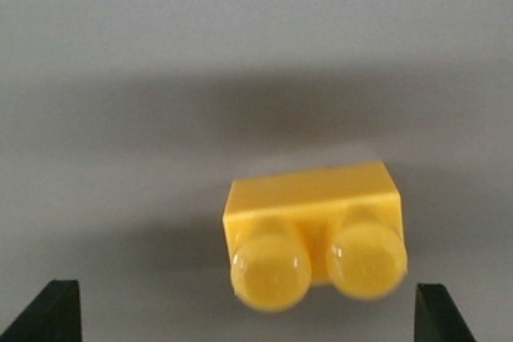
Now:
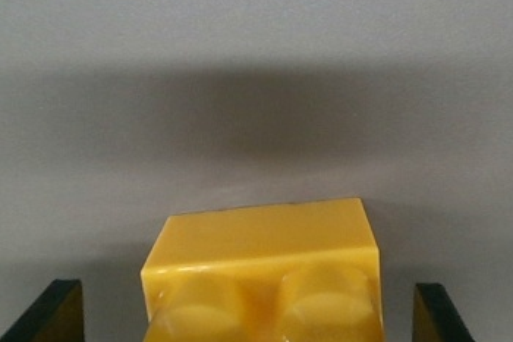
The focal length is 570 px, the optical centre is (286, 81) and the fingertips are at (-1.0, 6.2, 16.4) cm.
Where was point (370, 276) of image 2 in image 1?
[394, 215]
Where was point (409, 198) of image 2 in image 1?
[422, 161]
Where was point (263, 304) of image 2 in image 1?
[315, 239]
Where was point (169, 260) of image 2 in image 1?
[242, 208]
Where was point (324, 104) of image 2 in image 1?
[351, 90]
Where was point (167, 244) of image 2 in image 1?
[238, 197]
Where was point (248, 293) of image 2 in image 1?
[304, 229]
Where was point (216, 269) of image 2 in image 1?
[278, 213]
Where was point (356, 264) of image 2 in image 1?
[384, 207]
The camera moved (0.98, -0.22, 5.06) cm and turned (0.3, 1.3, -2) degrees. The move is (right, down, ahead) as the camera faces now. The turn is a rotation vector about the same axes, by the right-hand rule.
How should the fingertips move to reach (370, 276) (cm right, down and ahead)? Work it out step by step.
Match in image 1: (394, 215)
Lens distortion: small
Without the rotation = (394, 215) rotated by (-0.3, -1.3, 2) degrees = (376, 221)
Parallax in y = 221 - 276 = -55 px
Pixels from centre = 221 - 81 = 140 px
Depth = (focal length · move down - pixels from centre · move ahead) / parallax = (570 · (-0.22) - 140 · 5.06) / (-55) = (-125.4 - 708.4) / (-55) = -833.8 / (-55) = 15.2 cm
Right of the camera = (x - centre x) · depth / focal length = (370 - 286) · 15.2 / 570 = 2.2 cm
Down from the camera = (y - centre y) · depth / focal length = (276 - 81) · 15.2 / 570 = 5.2 cm
From the fingertips = (right, down, depth) - fingertips = (2.2, 5.2, 15.2) - (-1.0, 6.2, 16.4) = (3.2, -1.0, -1.2) cm
If I closed now, would that point be between the fingertips? maybe
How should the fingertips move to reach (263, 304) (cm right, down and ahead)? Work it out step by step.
Match in image 1: (315, 239)
Lens distortion: small
Without the rotation = (315, 239) rotated by (-0.3, -1.3, 2) degrees = (296, 243)
Parallax in y = 243 - 304 = -61 px
Pixels from centre = 243 - 81 = 162 px
Depth = (focal length · move down - pixels from centre · move ahead) / parallax = (570 · (-0.22) - 162 · 5.06) / (-61) = (-125.4 - 819.72) / (-61) = -945.12 / (-61) = 15.5 cm
Right of the camera = (x - centre x) · depth / focal length = (263 - 286) · 15.5 / 570 = -0.6 cm
Down from the camera = (y - centre y) · depth / focal length = (304 - 81) · 15.5 / 570 = 6.1 cm
From the fingertips = (right, down, depth) - fingertips = (-0.6, 6.1, 15.5) - (-1.0, 6.2, 16.4) = (0.4, -0.1, -0.9) cm
If I closed now, would that point be between the fingertips? yes
